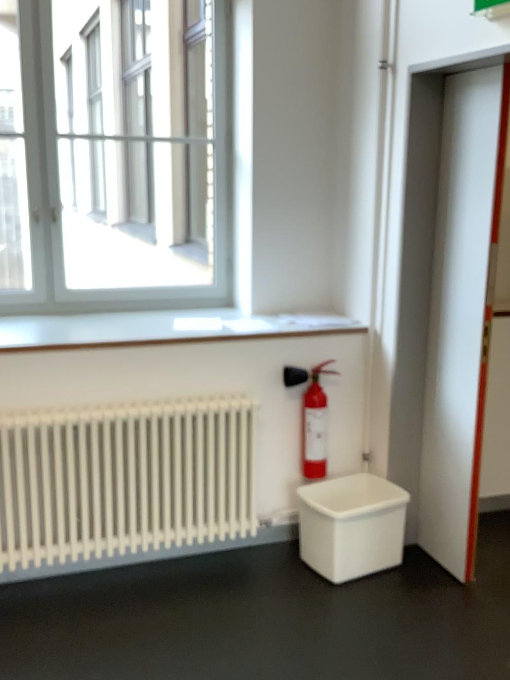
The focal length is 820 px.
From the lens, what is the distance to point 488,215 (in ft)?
9.84

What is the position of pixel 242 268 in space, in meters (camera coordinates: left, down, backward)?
(0.06, -0.34, -3.88)

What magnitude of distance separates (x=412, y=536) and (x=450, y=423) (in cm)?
67

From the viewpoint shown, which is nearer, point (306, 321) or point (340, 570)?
point (340, 570)

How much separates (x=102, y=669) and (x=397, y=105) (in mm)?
2348

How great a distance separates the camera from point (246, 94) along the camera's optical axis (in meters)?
3.75

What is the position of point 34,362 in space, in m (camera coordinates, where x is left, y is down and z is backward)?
(0.85, 0.09, -3.19)

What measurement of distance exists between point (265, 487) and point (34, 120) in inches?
74.5

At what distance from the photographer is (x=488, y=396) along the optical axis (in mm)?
3939

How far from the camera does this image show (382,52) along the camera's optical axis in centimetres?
338

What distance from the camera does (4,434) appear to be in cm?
303

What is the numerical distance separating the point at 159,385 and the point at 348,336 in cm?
85

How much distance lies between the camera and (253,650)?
2.81 meters

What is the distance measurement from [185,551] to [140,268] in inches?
56.9

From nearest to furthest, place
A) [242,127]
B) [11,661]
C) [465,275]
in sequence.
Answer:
1. [11,661]
2. [465,275]
3. [242,127]

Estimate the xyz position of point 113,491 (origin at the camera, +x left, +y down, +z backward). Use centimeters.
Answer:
(55, 59, -320)

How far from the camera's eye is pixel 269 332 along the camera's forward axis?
3.47 m

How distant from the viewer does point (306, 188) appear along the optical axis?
151 inches

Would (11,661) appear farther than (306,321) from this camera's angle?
No

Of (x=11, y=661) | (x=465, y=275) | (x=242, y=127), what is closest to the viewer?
(x=11, y=661)

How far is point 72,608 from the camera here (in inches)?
122

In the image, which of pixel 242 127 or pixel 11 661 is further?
pixel 242 127

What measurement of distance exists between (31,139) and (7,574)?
1855 mm
